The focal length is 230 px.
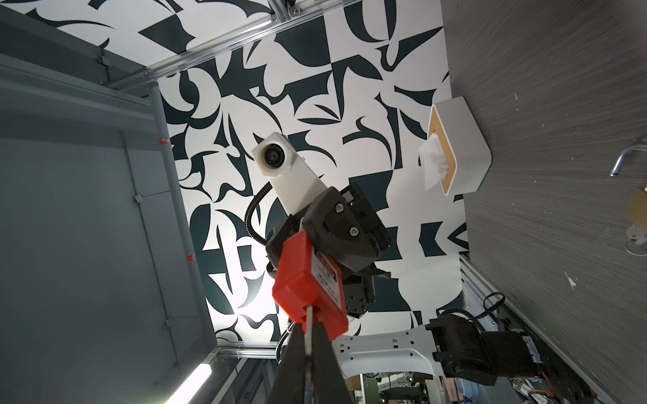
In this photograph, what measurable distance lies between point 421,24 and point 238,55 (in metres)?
0.560

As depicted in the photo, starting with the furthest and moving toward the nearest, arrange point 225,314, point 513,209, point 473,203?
1. point 225,314
2. point 473,203
3. point 513,209

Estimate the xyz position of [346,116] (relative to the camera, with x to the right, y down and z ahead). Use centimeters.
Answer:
(11.5, -25.4, 69.6)

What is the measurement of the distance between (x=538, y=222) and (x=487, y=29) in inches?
11.93

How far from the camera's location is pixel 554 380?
1.044 ft

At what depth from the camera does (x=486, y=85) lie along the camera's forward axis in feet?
1.316

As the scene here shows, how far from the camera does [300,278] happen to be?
10.0 cm

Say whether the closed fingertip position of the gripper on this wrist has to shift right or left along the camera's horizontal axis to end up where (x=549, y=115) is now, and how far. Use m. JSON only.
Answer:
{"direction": "right", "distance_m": 0.297}

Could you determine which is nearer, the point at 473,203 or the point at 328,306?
the point at 328,306

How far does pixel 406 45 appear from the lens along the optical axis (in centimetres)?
63.2

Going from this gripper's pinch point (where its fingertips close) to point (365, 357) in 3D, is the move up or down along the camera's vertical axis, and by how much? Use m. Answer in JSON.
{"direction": "down", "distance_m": 0.216}

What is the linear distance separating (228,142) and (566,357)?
89.7cm

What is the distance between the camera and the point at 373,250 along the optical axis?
0.179 metres

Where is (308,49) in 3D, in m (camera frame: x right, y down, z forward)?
(-0.004, -0.448, 0.699)

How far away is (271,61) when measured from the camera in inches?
28.79

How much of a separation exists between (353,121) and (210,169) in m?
0.530

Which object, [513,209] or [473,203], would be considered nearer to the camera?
[513,209]

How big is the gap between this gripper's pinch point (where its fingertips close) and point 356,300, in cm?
21.3

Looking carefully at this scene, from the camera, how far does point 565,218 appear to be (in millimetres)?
277

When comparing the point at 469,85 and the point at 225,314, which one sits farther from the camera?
the point at 225,314

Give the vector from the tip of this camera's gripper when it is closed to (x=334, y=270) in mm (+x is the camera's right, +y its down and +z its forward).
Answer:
(16, -13, 41)

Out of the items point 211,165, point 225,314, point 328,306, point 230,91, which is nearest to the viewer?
point 328,306

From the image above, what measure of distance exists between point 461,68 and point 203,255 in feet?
3.146

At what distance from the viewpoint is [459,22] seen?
466 millimetres

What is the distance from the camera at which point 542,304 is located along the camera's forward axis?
1.119 feet

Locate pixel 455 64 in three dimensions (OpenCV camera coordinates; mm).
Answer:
(329, -295, 508)

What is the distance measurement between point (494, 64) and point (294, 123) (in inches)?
20.07
